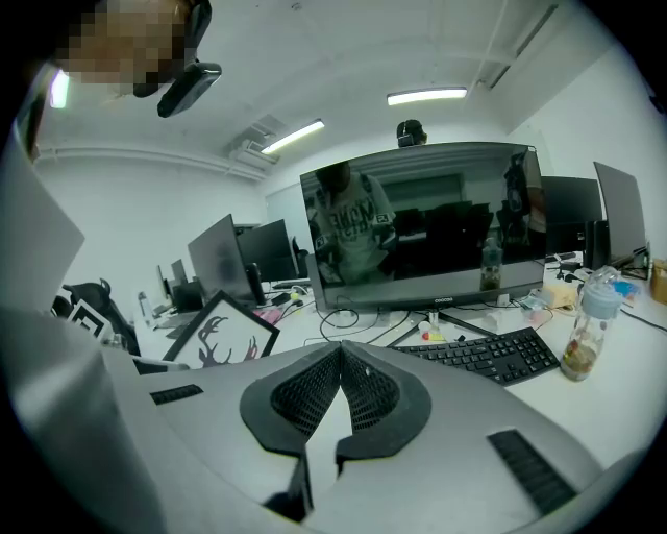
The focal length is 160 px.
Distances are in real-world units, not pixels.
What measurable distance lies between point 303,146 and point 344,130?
0.93 m

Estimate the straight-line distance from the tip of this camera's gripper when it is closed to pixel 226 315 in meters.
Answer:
0.25

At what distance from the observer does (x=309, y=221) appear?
0.38 meters

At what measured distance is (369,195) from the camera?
326 millimetres

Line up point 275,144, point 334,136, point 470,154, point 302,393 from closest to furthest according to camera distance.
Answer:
point 302,393 < point 470,154 < point 275,144 < point 334,136

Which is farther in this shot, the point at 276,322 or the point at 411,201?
the point at 276,322

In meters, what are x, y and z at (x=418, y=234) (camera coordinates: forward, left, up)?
(0.318, -0.168, 0.069)

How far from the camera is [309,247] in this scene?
11.070ft

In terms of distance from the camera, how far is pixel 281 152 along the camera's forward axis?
3.05m

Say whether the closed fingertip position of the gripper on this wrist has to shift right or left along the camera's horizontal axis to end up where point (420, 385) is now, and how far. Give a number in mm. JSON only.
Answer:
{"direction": "right", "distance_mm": 41}

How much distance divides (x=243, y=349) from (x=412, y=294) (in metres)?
0.38

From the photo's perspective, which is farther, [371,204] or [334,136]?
[334,136]

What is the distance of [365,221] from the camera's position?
344 mm

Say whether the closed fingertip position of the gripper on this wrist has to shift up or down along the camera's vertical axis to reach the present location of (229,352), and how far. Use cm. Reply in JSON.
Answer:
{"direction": "down", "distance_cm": 9.7}

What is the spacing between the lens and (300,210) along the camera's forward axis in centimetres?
324.7

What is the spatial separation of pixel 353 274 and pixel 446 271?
0.22m

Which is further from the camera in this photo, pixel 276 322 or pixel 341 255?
pixel 276 322

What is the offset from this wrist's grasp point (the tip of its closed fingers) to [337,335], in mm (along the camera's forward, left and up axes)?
(355, 3, -160)

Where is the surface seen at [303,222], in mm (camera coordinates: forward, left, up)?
(3282, 789, 937)

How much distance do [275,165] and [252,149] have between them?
30.44 inches

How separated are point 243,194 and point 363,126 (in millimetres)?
2933

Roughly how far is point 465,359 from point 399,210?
0.34m

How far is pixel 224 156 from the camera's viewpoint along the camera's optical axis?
252.9 cm

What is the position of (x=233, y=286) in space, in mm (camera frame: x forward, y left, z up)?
(601, 459, -87)

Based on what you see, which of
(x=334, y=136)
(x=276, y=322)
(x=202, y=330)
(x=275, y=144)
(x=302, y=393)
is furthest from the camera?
(x=334, y=136)

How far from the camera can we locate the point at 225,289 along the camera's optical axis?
64.6 centimetres

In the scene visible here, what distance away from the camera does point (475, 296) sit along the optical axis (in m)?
0.30
